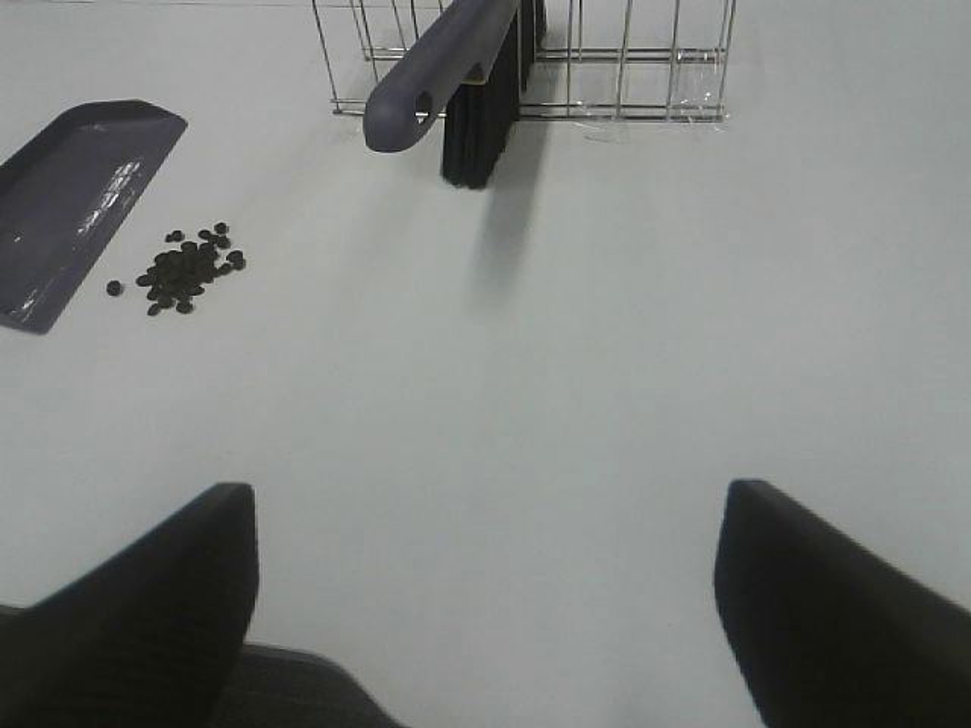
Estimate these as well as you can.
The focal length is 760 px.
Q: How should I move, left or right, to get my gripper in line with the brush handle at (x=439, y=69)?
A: Left.
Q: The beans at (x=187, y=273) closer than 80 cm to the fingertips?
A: Yes.
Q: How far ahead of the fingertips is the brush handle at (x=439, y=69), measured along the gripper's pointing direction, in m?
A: About 0.298 m.
